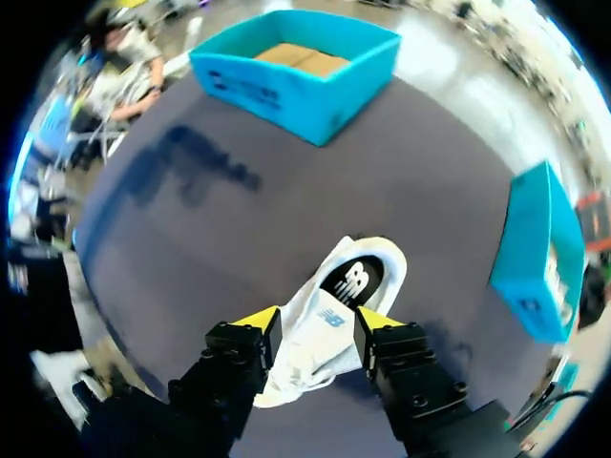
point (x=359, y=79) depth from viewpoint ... 243 mm
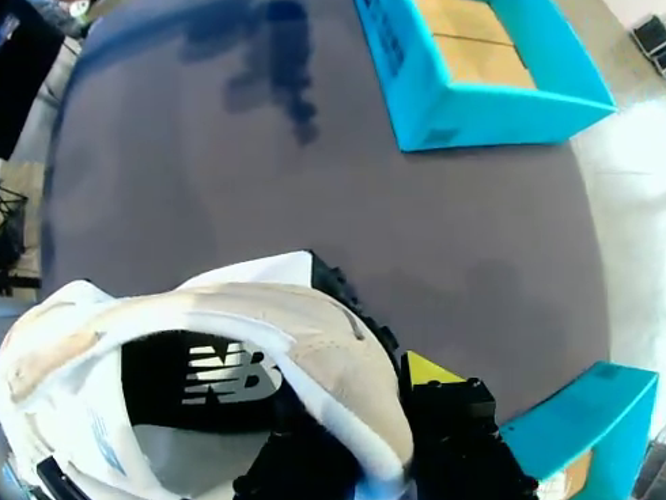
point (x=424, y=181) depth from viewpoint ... 331 mm
